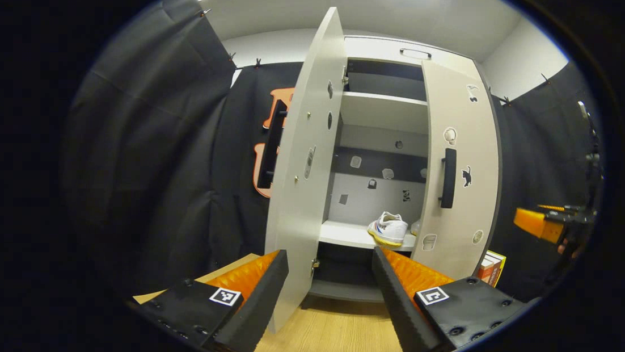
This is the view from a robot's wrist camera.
Of the pair the shoe at (388, 228) and the cabinet at (384, 112), the one farther out is the cabinet.
The depth of the spot at (438, 237) is 33 cm.
Between the spot at (320, 167) and the spot at (398, 210), the one lying at greater depth is the spot at (398, 210).
The spot at (287, 190) sits 20 cm from the camera.
